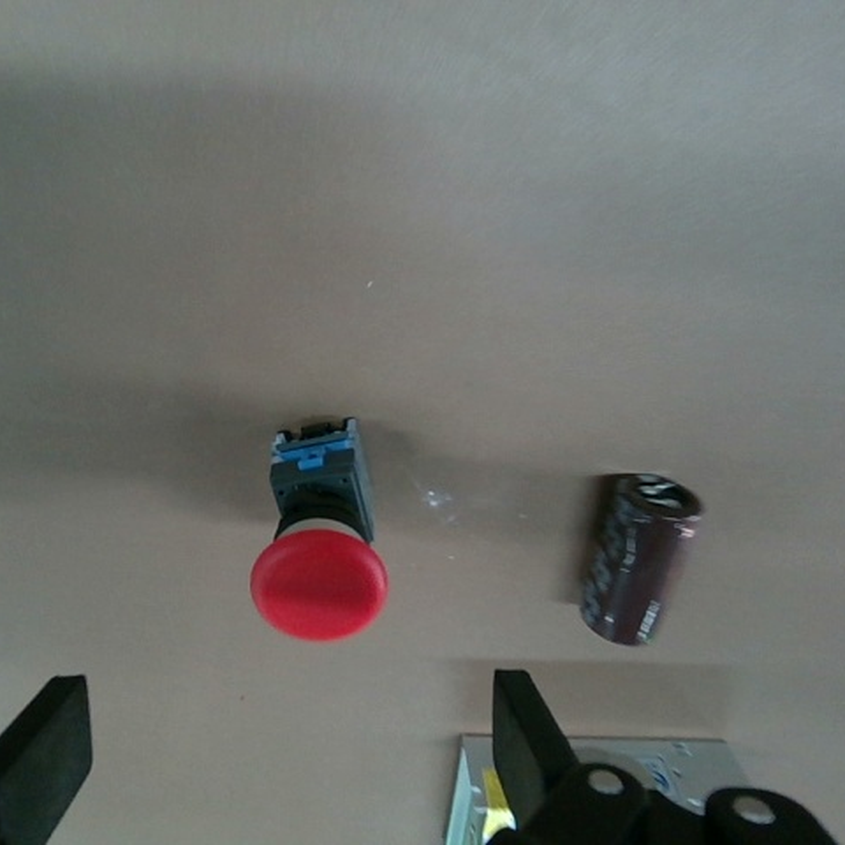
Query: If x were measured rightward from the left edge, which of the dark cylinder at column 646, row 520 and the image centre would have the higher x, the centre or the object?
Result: the object
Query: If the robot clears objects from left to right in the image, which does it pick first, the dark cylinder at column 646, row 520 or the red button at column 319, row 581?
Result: the red button
